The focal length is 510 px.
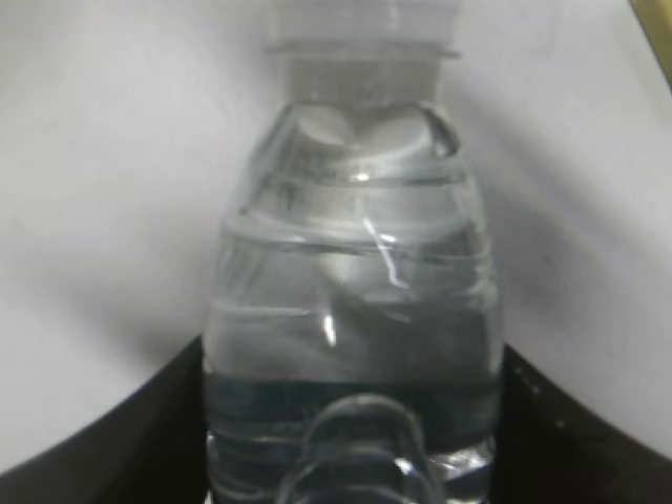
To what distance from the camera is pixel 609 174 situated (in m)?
0.122

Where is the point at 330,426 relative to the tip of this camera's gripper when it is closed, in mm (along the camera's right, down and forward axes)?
(-4, -4, -35)

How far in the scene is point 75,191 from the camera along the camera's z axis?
11.9 centimetres

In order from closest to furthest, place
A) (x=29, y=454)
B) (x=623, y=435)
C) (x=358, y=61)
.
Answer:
(x=623, y=435) < (x=358, y=61) < (x=29, y=454)

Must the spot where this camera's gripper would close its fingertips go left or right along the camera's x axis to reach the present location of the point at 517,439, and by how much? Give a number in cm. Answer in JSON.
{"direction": "right", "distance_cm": 2.9}

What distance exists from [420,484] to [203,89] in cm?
8.8

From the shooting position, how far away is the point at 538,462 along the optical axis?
8.2 centimetres

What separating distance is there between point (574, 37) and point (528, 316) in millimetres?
67

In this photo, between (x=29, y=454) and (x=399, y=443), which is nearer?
(x=399, y=443)

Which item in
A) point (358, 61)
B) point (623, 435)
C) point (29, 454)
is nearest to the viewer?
point (623, 435)

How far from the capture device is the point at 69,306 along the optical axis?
128 millimetres

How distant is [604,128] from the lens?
4.66 inches

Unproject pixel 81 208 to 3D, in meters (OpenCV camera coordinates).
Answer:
(-0.059, -0.006, 0.120)

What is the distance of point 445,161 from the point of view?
0.119 metres

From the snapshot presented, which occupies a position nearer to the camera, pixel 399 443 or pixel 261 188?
pixel 399 443

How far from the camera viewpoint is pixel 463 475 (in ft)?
0.299

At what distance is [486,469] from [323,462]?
0.101 ft

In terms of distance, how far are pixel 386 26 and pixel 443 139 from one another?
27 millimetres

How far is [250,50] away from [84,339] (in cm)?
8.2

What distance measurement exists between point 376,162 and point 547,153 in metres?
0.040

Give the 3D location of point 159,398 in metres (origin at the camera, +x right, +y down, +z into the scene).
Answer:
(-0.030, 0.028, 0.088)

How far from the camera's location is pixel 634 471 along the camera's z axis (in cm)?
6.7

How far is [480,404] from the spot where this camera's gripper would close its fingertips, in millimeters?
34

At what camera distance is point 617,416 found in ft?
0.475

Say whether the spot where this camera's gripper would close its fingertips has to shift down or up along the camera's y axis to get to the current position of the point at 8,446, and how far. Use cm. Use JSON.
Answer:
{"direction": "down", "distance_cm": 2.3}

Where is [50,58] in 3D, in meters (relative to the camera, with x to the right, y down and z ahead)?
(-0.060, -0.037, 0.110)

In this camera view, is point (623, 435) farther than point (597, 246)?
No
